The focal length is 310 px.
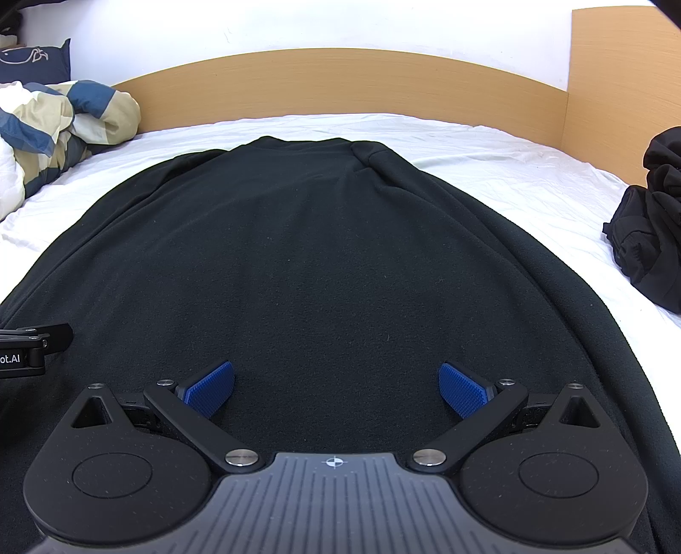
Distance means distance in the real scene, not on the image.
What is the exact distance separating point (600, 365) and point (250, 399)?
0.638 ft

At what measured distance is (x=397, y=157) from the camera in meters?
0.376

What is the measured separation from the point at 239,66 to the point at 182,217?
0.767 meters

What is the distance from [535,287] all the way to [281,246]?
0.187 meters

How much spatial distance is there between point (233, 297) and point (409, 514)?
0.173 meters

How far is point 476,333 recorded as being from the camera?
0.167m

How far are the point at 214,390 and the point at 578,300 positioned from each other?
21.6 cm

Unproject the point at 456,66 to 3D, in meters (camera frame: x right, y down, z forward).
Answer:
(0.358, -0.659, 0.730)

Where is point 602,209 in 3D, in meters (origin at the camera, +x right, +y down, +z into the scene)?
(0.461, -0.136, 0.394)

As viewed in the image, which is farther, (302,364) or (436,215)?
(436,215)

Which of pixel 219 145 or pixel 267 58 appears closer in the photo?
pixel 219 145

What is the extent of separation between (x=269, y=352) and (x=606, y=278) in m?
0.319

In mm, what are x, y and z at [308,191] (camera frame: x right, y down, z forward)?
(-31, -101, 327)

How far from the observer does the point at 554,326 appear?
162 mm

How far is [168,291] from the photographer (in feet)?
0.643

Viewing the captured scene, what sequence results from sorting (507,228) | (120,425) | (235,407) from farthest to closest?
(507,228), (235,407), (120,425)

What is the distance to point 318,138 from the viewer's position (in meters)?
0.631

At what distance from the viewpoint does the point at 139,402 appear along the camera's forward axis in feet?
0.253

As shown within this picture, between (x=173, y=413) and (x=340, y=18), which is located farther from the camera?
(x=340, y=18)

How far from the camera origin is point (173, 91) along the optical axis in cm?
78.5

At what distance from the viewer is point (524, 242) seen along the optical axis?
0.726 feet

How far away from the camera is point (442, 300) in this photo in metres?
0.189

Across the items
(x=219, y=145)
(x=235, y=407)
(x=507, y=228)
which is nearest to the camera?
(x=235, y=407)
